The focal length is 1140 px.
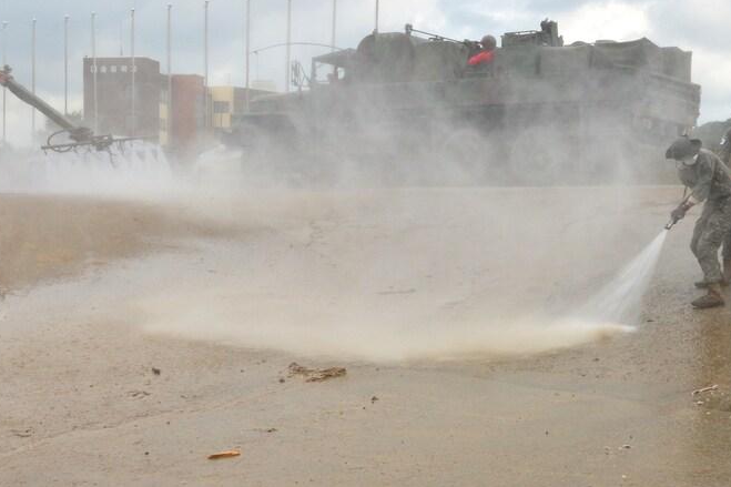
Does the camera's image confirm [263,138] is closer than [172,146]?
Yes

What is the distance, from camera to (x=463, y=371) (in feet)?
25.2

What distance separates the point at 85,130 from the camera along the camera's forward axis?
27.3 m

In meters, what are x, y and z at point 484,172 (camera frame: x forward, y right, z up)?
(22.47, 2.33, 1.38)

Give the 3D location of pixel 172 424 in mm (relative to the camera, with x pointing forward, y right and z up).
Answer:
(6597, -1114, -1047)

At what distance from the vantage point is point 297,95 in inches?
1023

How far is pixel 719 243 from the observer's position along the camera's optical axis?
947 cm

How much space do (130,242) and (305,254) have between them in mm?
2170

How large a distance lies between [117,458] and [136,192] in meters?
18.0

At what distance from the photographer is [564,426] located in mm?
6095

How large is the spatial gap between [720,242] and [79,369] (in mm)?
5255

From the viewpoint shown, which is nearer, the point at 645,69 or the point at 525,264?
the point at 525,264

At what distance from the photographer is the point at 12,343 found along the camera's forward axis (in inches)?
357

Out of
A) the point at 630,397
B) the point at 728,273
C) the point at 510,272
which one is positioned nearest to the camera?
the point at 630,397

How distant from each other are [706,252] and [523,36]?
1378cm

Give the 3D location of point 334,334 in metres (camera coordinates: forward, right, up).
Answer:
(9.29, -0.25, -0.74)

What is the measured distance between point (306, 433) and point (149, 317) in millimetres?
4168

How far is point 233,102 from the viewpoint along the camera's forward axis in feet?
161

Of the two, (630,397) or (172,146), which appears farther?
(172,146)

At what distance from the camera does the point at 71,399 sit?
730 centimetres

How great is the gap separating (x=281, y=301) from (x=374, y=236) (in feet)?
13.5

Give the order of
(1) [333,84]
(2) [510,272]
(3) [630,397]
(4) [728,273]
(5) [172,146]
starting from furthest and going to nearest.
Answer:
1. (5) [172,146]
2. (1) [333,84]
3. (2) [510,272]
4. (4) [728,273]
5. (3) [630,397]

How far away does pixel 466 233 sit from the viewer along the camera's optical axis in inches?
573
